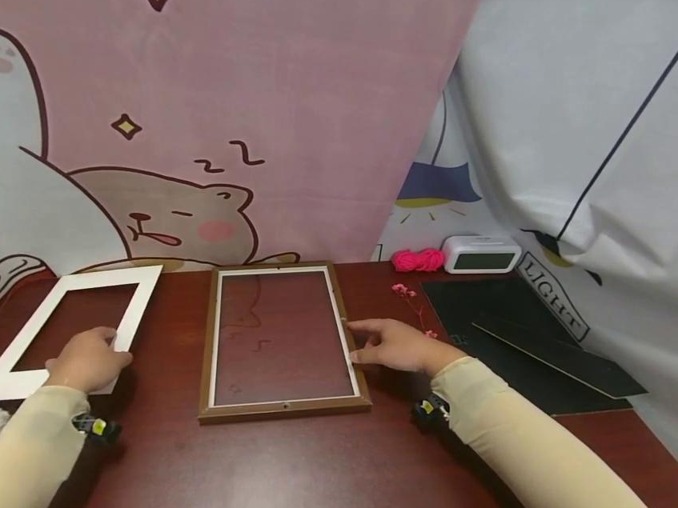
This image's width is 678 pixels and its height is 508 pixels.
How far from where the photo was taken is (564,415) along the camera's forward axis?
0.594 meters

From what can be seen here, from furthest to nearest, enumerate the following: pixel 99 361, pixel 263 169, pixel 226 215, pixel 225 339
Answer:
1. pixel 225 339
2. pixel 226 215
3. pixel 263 169
4. pixel 99 361

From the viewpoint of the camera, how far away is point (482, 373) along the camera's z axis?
45.7 cm

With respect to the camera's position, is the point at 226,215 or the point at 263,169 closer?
the point at 263,169

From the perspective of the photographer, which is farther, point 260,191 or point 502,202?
point 502,202

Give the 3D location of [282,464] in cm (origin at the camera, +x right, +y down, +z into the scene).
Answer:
(-7.2, 29.8, 46.3)

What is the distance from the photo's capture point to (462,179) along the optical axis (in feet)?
2.183

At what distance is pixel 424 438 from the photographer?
20.47 inches

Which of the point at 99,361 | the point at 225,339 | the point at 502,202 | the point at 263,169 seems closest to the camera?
the point at 99,361

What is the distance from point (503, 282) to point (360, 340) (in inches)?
14.34

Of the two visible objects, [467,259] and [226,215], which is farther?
[467,259]

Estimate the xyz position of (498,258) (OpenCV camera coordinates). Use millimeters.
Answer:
(310, 11, 790)

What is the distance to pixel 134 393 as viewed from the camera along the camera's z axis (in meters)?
0.502

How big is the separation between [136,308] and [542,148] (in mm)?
672

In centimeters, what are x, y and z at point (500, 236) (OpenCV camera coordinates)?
(31.3, -3.7, 79.1)

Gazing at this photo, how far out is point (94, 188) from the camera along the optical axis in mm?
557

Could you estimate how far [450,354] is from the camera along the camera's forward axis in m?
0.501

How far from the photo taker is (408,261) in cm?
77.3

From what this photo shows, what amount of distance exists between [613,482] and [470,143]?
0.501 metres

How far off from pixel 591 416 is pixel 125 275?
80.6 cm

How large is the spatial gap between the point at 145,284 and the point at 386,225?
0.462m

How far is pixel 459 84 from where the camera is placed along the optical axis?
56.0cm

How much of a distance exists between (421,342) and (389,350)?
0.140ft
